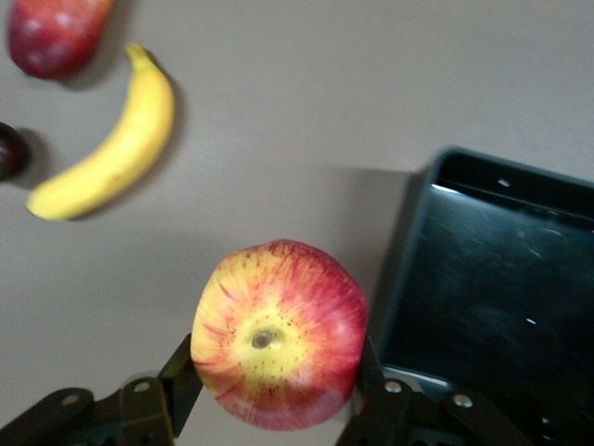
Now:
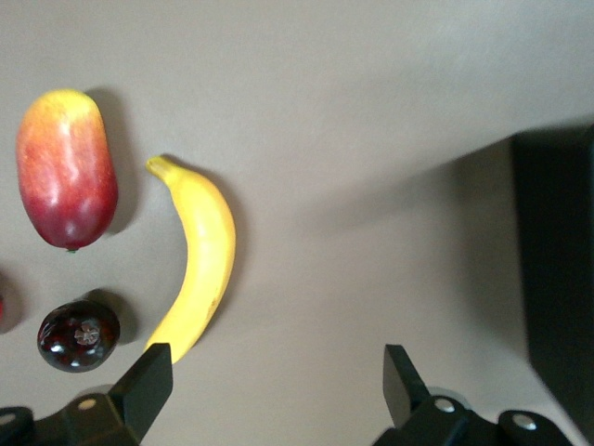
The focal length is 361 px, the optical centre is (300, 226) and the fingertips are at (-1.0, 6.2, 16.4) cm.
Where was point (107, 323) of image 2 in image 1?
[15, 151]
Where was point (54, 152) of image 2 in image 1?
out of view
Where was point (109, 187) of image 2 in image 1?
[88, 44]
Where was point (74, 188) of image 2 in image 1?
[58, 23]
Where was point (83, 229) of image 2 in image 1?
[45, 61]
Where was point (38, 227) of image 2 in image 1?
[10, 37]
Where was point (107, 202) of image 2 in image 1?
[78, 53]
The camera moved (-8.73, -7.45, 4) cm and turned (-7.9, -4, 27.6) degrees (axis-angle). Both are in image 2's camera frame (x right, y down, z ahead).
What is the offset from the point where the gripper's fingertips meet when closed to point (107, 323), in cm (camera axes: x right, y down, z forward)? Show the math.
In image 1: (15, 151)
Lens distortion: small
Without the rotation = (15, 151) rotated by (7.9, 4, -27.6) degrees = (37, 236)
Shift in y = 236 - 323 = -87 px
Pixels from centre = 236 - 226 = 10 px
Depth = (focal length * move down - pixels from centre * move ahead) / shift = (361 * (-7.45) - 10 * 4) / (-87) = (-2689.45 - 40) / (-87) = -2729.45 / (-87) = 31.4 cm
Right of the camera ≈ -17.0 cm
Down from the camera ≈ 8.5 cm
Offset = (right, down, depth) - fingertips = (-17.0, 8.5, 31.4) - (-1.0, 6.2, 16.4) = (-16.0, 2.3, 15.0) cm
Between the fingers? no
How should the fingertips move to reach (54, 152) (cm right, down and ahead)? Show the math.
In image 1: out of view, so can't triangulate
Depth by eye ≈ 25.1 cm
Right of the camera ≈ -17.3 cm
Down from the camera ≈ -5.2 cm
Offset = (right, down, depth) - fingertips = (-17.3, -5.2, 25.1) - (-1.0, 6.2, 16.4) = (-16.3, -11.4, 8.7) cm
Between the fingers? no
